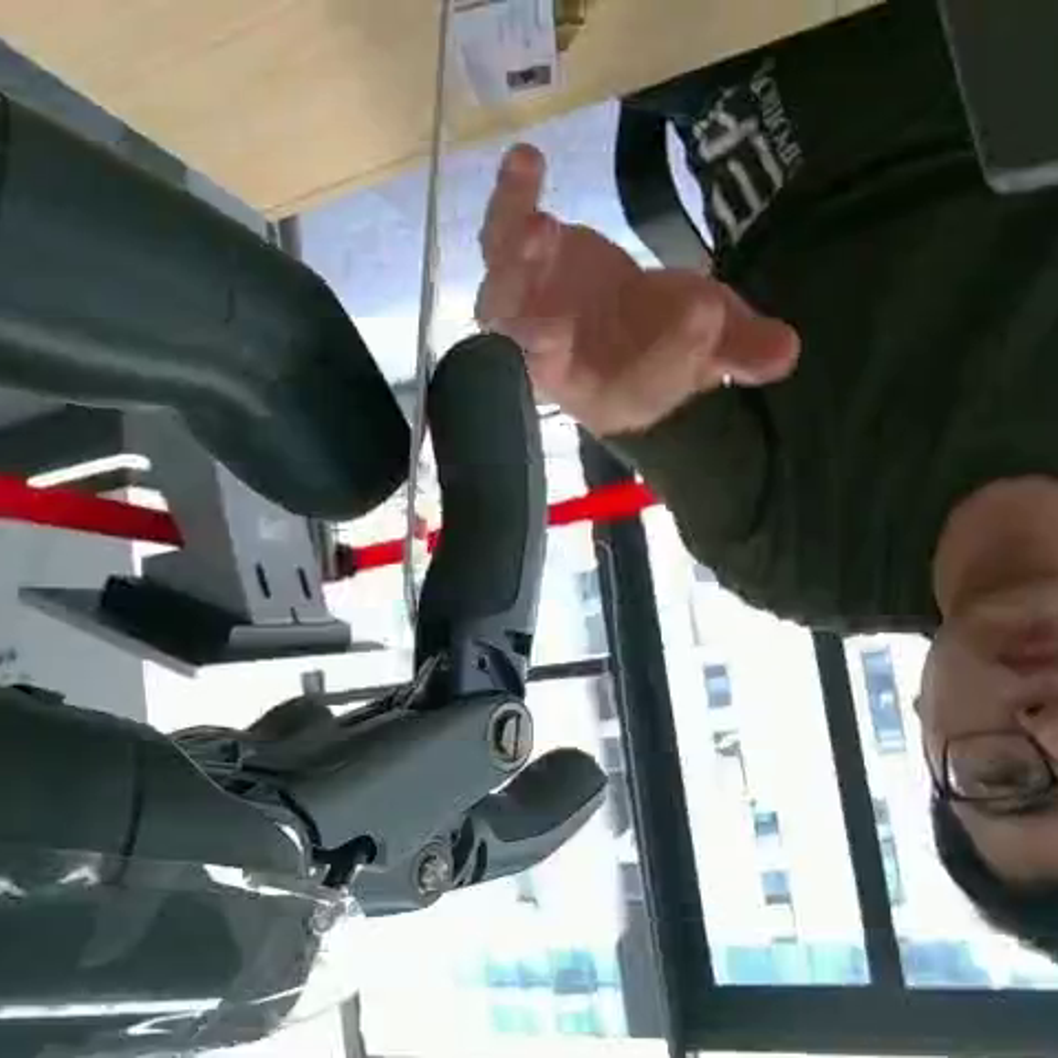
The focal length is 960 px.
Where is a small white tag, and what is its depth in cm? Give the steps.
Position in the image: (503, 54)
Edges: (452, 52), (558, 52)
Span in the image = 558 - 452 = 106 px
Physical span ~ 5.9 cm
Distance from the camera = focal length * physical span / span in the image = 960 * 5.9 / 106 = 53.4 cm
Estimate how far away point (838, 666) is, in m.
2.79
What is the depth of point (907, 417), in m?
0.68
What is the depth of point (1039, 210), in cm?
65.7
